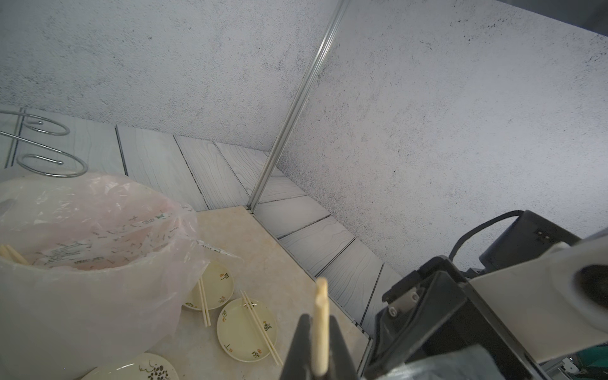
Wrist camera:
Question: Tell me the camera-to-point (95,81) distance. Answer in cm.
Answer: approximately 39.7 centimetres

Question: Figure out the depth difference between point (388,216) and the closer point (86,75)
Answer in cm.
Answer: approximately 32.7 centimetres

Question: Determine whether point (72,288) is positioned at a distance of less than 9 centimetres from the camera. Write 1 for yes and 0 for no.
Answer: 0

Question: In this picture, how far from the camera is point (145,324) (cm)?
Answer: approximately 25.6 centimetres

